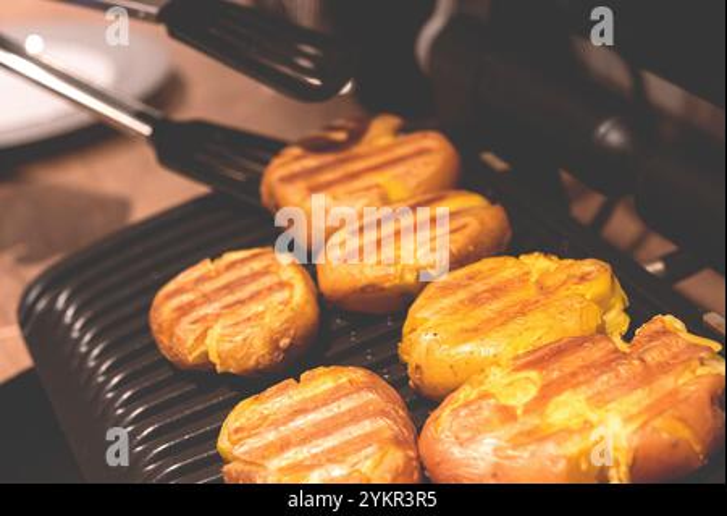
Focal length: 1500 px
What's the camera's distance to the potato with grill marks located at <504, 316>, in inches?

18.1

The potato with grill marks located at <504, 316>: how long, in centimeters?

7.0

